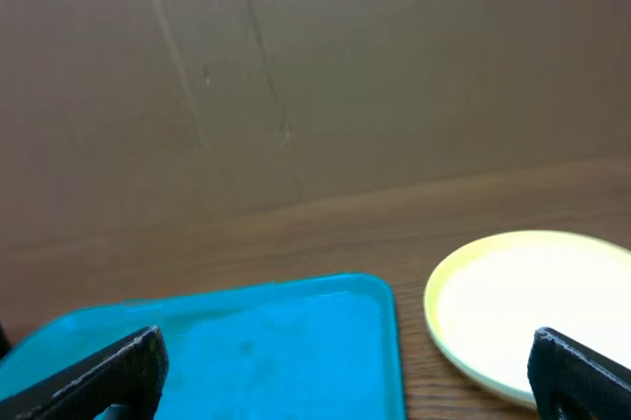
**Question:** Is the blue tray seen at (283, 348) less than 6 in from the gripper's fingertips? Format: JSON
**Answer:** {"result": false}

